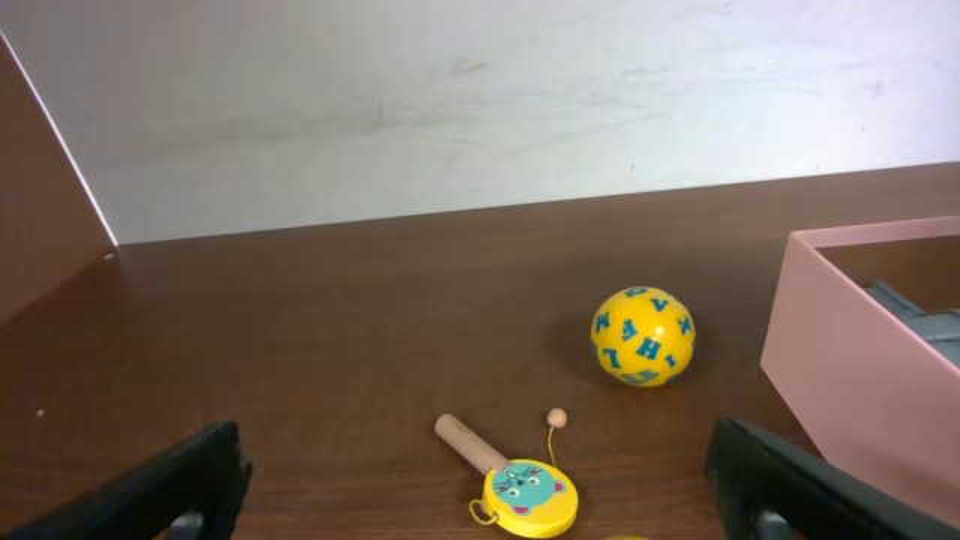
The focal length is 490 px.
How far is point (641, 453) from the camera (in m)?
0.292
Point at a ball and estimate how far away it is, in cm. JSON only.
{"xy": [642, 336], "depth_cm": 31.4}
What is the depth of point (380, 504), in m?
0.285
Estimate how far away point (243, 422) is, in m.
0.358
